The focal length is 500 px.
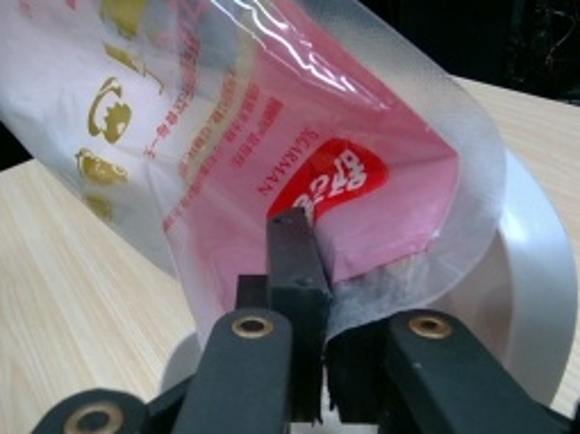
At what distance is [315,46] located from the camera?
105 millimetres

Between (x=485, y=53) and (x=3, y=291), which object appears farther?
(x=485, y=53)

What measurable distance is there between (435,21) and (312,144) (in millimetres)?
1542

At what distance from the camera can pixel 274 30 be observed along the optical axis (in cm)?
10.8

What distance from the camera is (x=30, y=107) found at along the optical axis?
170mm

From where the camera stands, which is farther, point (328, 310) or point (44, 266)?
point (44, 266)

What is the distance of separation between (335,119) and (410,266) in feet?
0.120

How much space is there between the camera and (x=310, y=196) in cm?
11.8

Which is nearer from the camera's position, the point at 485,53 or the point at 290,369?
the point at 290,369

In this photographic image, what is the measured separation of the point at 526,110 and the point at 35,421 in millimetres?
493

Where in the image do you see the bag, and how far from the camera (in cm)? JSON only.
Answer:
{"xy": [185, 117], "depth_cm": 14.1}

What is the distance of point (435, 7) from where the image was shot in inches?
57.52

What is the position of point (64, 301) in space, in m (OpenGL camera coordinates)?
(-0.164, -0.061, -0.353)

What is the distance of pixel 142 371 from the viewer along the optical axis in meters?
0.293

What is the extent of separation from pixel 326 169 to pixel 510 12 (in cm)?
154.5

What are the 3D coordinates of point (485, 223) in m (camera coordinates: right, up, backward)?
(0.032, -0.001, -0.082)

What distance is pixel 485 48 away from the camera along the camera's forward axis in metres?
1.485

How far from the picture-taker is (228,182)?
138mm
